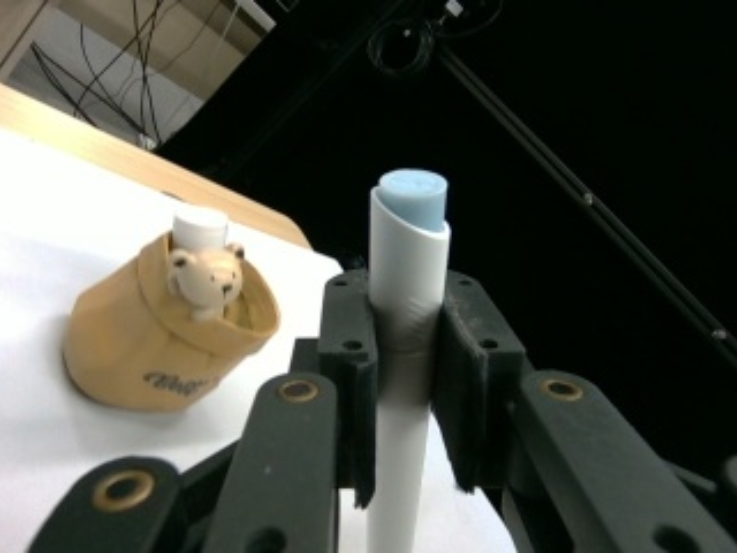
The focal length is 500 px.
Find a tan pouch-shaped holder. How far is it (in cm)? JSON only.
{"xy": [148, 358], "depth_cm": 23.1}
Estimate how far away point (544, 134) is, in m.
1.163
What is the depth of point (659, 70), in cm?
104.9
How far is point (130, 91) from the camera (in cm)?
191.6
